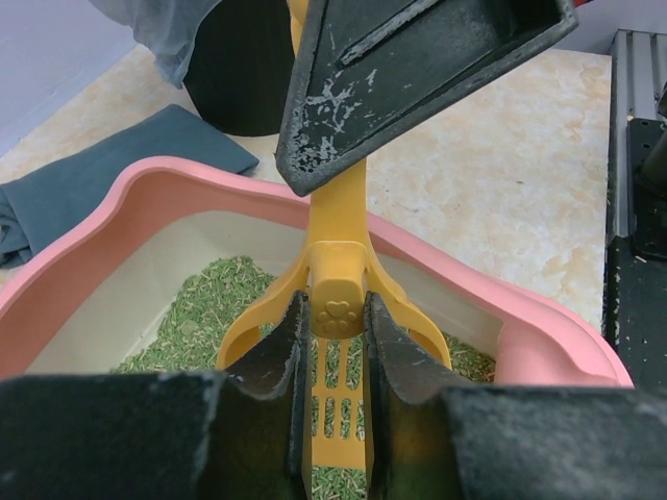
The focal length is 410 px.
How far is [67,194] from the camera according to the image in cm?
41.1

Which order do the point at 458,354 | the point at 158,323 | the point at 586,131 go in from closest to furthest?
the point at 458,354 → the point at 158,323 → the point at 586,131

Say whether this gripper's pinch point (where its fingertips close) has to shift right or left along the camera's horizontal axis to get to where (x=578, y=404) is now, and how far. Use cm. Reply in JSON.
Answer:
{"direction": "right", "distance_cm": 1.8}

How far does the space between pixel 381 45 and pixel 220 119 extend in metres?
0.43

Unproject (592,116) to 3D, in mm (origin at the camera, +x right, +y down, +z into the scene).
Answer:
(306, -162, 486)

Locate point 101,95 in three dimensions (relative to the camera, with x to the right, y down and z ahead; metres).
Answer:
(-0.343, -0.225, 0.583)

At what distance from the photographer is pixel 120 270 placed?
300 millimetres

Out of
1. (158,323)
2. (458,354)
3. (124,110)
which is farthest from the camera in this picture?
(124,110)

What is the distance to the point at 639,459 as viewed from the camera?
0.098ft

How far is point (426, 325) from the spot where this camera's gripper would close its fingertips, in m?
0.04

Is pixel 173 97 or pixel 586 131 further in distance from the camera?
pixel 173 97

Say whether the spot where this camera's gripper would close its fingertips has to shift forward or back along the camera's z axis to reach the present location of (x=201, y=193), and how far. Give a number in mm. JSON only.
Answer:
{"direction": "forward", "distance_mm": 132}

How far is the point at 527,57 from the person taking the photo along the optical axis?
97mm

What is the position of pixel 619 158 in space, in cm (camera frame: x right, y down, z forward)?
(30.3, -9.9, 43.4)

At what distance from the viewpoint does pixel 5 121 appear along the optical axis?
1.769ft

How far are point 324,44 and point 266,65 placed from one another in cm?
36.4

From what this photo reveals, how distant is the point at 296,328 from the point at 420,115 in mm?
65

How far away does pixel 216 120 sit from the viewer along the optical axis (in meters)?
0.49

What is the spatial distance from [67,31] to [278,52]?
386 millimetres

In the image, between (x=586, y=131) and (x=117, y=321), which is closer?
(x=117, y=321)

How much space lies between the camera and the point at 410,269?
28.6cm

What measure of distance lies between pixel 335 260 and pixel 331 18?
0.224 ft

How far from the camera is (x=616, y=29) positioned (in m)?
0.58

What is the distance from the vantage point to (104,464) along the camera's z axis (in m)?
0.03

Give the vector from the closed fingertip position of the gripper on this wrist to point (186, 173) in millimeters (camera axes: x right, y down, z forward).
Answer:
(-97, -68, 106)

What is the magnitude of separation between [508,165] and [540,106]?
119 mm

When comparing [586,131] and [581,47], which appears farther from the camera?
[581,47]
